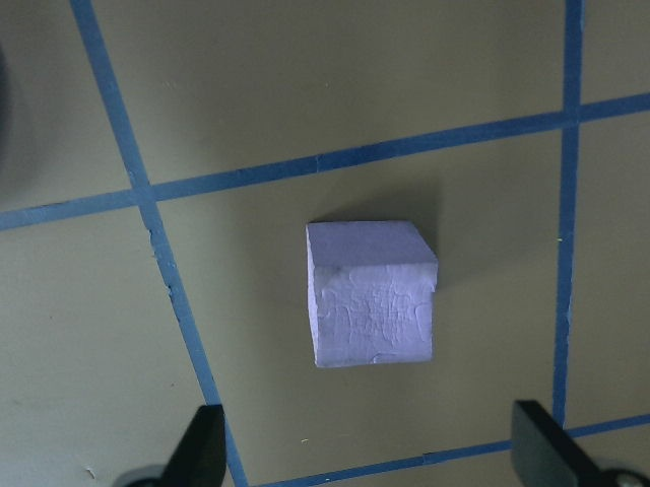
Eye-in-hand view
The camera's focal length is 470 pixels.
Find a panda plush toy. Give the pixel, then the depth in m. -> I don't see a panda plush toy.
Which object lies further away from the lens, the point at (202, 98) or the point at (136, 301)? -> the point at (136, 301)
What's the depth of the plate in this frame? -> There isn't a plate in this view.
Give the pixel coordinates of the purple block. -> (372, 303)
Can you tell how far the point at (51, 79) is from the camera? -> 0.235m
